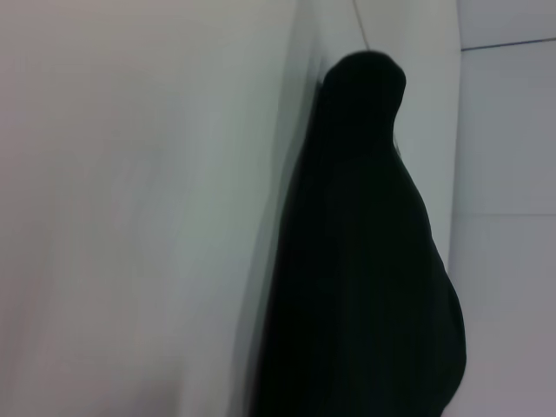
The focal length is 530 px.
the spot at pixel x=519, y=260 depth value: 89 centimetres
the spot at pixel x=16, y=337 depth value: 12 centimetres
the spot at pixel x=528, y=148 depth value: 97 centimetres
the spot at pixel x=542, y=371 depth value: 81 centimetres
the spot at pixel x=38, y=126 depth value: 13 centimetres
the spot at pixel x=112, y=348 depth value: 15 centimetres
